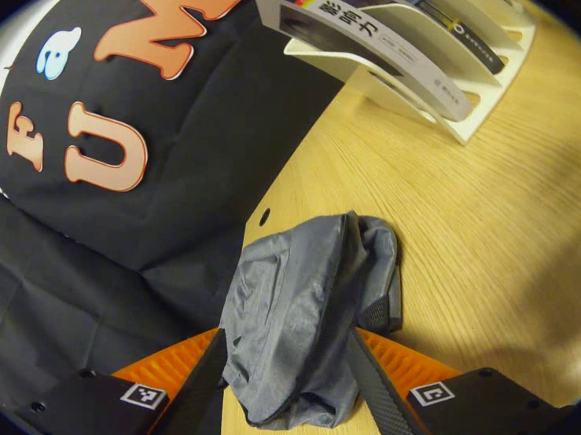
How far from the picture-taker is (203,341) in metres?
0.114

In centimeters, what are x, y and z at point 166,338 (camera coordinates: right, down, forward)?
(-48.6, 53.8, 79.4)

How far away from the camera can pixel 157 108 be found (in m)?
0.543

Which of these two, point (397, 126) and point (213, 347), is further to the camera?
point (397, 126)

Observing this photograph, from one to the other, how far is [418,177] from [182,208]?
0.710m

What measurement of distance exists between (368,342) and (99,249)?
109.3 cm

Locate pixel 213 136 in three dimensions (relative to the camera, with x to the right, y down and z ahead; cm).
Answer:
(-20.7, -25.4, 63.1)

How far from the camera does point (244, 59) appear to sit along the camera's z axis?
1.655 ft

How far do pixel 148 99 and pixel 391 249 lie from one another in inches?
26.82

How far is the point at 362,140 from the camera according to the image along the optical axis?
401 mm

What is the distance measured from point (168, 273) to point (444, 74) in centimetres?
107.1

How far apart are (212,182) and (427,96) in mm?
646

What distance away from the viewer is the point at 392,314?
0.539 ft

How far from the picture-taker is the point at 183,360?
0.091 meters

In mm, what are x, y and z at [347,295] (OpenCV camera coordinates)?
(45, 69, 184)

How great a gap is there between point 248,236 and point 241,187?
173 mm

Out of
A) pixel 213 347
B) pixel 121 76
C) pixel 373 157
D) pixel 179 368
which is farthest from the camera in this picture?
pixel 121 76

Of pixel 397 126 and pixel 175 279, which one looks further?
pixel 175 279

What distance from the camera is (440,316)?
0.149 meters

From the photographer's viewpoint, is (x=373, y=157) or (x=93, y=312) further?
(x=93, y=312)

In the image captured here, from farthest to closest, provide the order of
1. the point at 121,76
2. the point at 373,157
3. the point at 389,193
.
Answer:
the point at 121,76
the point at 373,157
the point at 389,193

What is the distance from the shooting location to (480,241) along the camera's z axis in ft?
0.490

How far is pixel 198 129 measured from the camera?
610 mm
